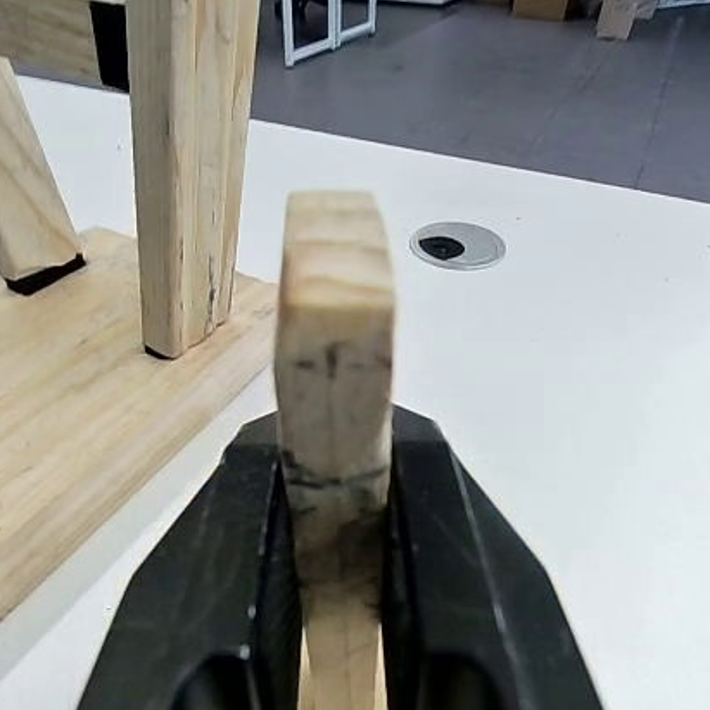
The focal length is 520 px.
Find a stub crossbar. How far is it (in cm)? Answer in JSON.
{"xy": [335, 306], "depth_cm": 5.7}
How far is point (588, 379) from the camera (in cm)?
23.3
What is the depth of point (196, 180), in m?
0.166
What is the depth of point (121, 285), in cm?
24.6
